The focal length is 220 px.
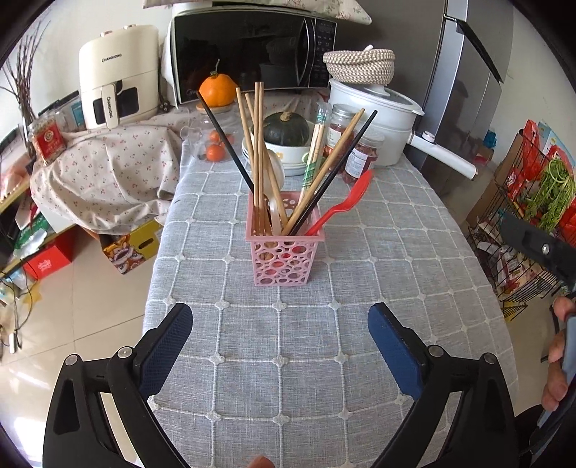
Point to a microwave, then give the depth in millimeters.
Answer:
[248, 53], 400 millimeters

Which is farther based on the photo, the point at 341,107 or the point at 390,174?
the point at 390,174

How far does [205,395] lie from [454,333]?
1.148ft

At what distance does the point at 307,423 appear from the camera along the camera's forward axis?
17.7 cm

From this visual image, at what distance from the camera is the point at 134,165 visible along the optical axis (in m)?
0.455

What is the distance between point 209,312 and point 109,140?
0.503 meters

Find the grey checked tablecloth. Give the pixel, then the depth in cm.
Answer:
[323,342], 24.1 cm

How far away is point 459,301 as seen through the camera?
0.891 feet

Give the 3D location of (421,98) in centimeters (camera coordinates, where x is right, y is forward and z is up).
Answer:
(42.4, 46.5, 43.9)

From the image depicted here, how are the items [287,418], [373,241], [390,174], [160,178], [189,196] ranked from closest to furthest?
[287,418] < [373,241] < [189,196] < [390,174] < [160,178]

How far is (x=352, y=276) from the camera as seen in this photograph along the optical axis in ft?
0.994

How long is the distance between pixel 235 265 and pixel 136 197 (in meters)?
0.437

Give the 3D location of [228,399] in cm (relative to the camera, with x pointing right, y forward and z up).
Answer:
(-5.7, 19.0, -16.9)

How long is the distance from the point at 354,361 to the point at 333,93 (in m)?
0.531

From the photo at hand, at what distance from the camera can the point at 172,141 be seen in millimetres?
483

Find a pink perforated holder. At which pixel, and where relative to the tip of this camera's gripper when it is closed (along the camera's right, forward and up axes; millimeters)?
(284, 252), offset (3, 102, 25)

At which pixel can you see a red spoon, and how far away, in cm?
[342,205], 19.1 cm

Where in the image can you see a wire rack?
(493, 233)

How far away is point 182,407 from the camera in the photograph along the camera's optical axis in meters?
0.175

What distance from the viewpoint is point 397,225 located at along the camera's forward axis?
0.377m

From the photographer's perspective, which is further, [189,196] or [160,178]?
[160,178]

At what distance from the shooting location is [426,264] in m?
0.320
